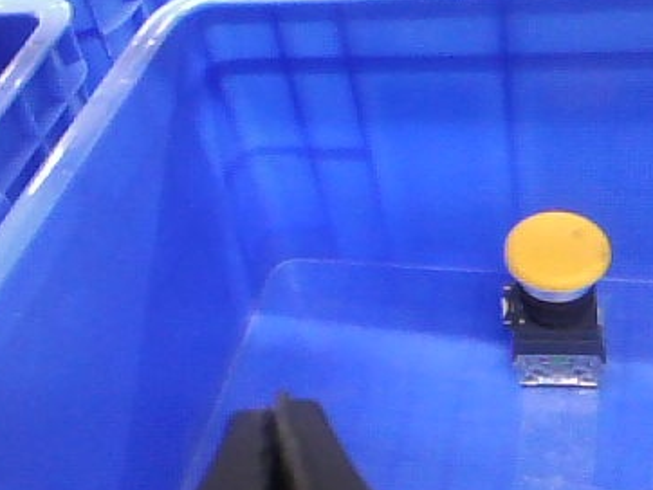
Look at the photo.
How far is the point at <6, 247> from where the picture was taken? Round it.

By my estimate, the point at <6, 247> is 11 inches from the camera.

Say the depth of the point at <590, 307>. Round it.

From where the picture was taken, the point at <590, 307> is about 14 inches away.

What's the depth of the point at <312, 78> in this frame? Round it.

From the lens, the point at <312, 78> is about 15 inches away.

